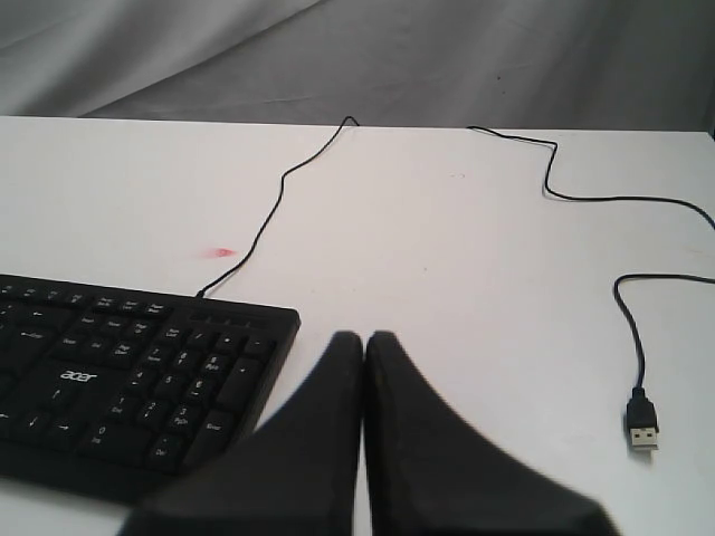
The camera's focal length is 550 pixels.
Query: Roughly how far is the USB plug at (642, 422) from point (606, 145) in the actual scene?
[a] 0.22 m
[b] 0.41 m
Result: b
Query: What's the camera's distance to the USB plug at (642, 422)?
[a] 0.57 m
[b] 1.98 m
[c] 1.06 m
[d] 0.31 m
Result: d
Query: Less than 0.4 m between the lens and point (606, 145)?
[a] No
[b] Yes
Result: a
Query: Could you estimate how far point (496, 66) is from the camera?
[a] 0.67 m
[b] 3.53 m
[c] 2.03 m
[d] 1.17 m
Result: d
